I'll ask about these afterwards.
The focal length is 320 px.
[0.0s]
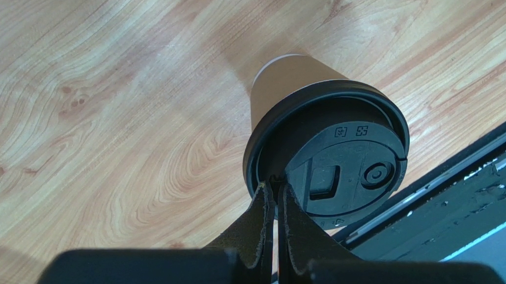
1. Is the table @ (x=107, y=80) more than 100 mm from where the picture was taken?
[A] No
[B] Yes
[B]
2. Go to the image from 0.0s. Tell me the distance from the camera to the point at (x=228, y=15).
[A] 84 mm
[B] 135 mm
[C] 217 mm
[C]
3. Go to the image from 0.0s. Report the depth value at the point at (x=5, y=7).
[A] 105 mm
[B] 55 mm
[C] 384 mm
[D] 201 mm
[D]
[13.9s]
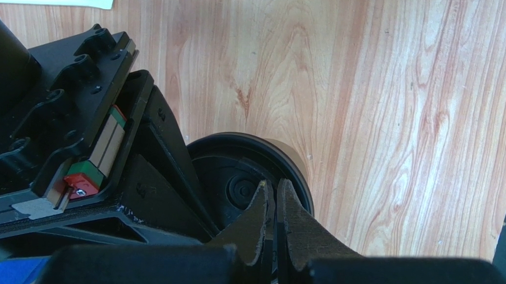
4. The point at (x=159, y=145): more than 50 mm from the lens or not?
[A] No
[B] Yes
[B]
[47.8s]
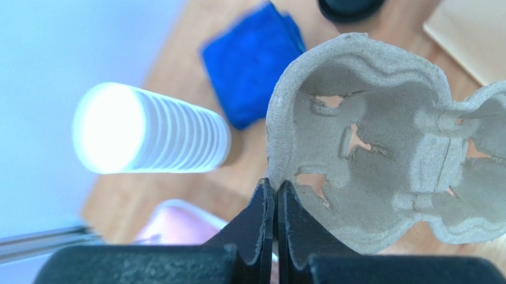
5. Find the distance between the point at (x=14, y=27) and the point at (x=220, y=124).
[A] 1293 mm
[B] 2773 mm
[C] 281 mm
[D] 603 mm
[C]
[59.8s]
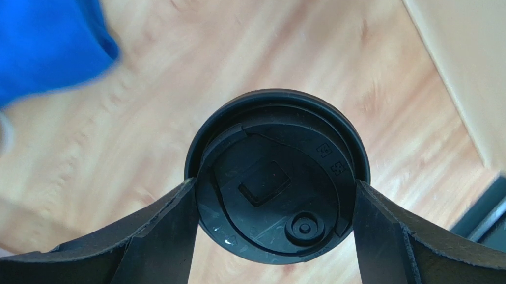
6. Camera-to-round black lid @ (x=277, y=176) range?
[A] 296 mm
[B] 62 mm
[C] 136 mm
[C]
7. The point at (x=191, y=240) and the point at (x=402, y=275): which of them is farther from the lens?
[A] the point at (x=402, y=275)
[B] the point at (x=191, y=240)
[B]
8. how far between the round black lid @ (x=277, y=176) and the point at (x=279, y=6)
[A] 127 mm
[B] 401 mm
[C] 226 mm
[C]
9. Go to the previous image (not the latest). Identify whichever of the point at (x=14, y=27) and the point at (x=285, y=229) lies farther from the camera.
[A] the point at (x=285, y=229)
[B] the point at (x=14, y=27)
[B]
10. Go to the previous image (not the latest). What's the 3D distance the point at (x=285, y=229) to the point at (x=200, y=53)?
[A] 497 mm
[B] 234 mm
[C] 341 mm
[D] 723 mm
[A]
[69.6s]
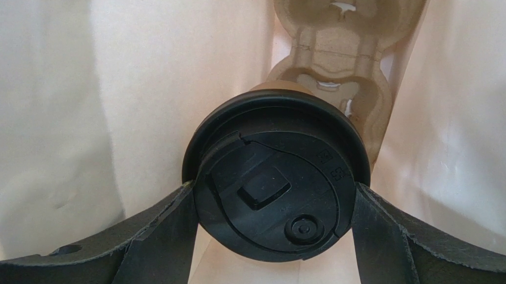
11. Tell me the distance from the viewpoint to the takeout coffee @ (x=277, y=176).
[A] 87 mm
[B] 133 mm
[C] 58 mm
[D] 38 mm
[B]
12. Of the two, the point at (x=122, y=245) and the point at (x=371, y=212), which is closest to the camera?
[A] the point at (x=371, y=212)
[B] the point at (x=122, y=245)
[B]
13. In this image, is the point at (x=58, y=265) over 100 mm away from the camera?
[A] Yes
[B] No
[B]
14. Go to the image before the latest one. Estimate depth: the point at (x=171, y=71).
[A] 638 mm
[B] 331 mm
[B]
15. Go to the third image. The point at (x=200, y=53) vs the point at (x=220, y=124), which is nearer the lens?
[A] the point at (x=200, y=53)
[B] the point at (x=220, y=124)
[B]
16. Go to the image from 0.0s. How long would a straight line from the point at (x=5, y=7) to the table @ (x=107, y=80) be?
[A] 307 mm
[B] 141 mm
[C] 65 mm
[C]
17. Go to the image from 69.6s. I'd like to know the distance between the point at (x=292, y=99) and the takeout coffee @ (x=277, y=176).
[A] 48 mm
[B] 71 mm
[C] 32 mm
[C]
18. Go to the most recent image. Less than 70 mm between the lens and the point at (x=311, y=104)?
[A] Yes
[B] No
[B]
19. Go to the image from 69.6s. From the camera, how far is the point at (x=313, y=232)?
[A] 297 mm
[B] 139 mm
[B]
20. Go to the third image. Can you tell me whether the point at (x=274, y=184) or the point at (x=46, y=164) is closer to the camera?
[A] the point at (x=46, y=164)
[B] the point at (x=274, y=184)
[B]
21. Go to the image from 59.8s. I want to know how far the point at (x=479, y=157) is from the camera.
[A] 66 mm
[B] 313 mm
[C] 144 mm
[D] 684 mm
[B]
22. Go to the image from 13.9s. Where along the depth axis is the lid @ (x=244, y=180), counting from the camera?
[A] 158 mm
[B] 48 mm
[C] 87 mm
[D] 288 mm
[A]
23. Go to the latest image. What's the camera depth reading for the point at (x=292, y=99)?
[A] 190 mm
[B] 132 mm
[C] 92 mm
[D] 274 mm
[B]
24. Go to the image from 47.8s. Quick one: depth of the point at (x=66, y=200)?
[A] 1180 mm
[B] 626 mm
[B]
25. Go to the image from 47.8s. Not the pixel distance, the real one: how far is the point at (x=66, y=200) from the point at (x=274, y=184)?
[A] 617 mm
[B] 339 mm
[A]
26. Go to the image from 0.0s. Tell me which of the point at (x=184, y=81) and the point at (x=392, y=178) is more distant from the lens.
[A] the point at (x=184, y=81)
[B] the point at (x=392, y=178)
[A]
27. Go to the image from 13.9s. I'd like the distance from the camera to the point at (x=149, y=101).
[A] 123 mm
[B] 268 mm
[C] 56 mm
[A]
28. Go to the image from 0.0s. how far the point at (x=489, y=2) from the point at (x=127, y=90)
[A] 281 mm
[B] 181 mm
[A]
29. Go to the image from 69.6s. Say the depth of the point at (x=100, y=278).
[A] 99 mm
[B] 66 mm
[B]
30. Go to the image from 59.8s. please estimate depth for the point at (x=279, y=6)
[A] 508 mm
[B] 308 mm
[B]
